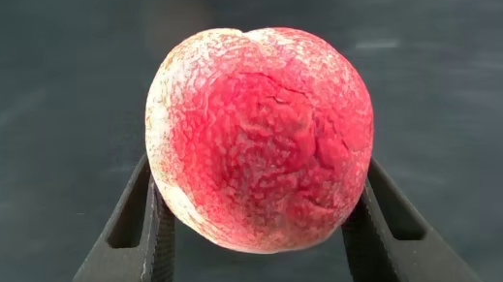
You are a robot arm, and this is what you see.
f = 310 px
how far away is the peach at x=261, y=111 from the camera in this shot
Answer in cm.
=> About 6 centimetres
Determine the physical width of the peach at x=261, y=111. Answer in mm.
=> About 55 millimetres
